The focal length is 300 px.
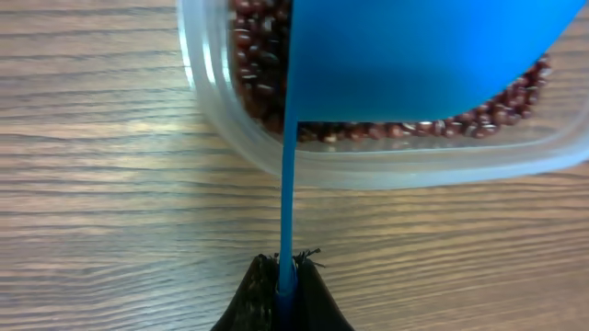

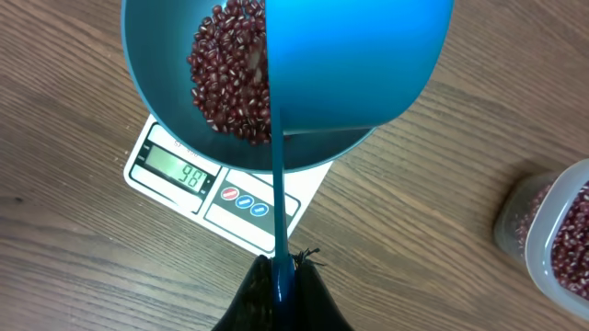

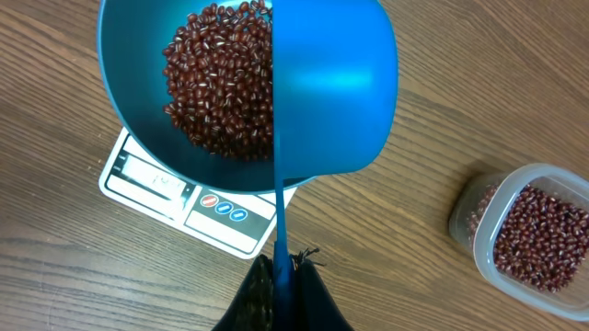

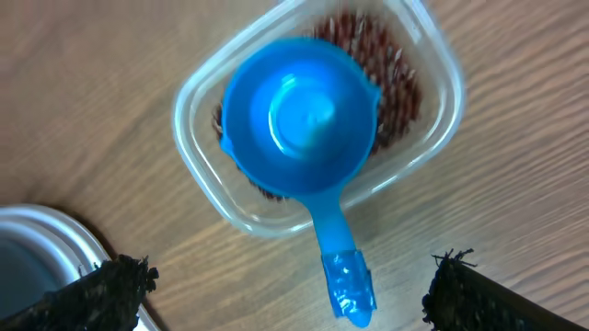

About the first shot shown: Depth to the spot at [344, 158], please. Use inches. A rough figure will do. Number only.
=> 7
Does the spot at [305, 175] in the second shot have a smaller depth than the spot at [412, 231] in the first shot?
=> no
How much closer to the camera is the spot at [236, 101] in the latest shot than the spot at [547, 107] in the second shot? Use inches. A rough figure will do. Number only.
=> 4
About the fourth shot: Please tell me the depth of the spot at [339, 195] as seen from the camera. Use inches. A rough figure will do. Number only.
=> 7
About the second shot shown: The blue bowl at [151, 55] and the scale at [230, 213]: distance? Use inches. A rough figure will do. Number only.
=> 5
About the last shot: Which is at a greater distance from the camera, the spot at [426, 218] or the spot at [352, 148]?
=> spot at [426, 218]
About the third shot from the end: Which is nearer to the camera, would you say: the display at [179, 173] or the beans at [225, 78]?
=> beans
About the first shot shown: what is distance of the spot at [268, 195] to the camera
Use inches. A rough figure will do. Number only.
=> 6
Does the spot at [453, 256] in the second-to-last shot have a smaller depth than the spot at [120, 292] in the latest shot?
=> no
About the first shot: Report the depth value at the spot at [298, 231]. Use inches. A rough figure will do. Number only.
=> 7
